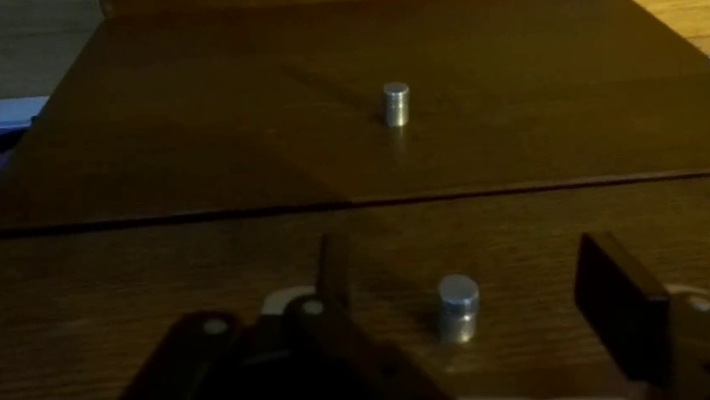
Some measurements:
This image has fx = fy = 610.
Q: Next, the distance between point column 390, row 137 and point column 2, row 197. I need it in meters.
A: Approximately 0.162 meters.
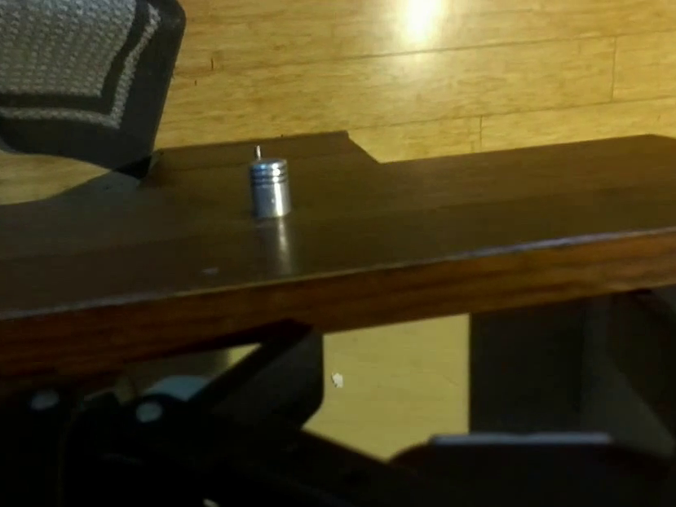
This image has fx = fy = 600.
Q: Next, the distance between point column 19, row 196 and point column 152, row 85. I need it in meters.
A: Approximately 0.341 meters.
